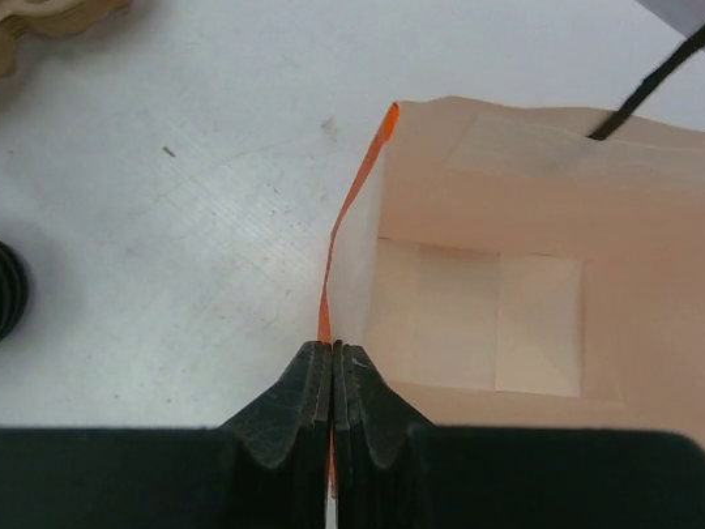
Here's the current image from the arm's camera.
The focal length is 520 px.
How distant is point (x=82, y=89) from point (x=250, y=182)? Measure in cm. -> It's about 15.5 centimetres.
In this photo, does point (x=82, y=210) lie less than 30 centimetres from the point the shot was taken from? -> No
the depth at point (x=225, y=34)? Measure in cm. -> I'd say 41.5 centimetres.
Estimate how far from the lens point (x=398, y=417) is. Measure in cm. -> About 8.4 centimetres from the camera.
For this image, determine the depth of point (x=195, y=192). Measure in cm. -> About 40.3 centimetres.
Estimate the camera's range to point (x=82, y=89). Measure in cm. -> Roughly 40.2 centimetres.
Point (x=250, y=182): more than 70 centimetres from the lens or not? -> No
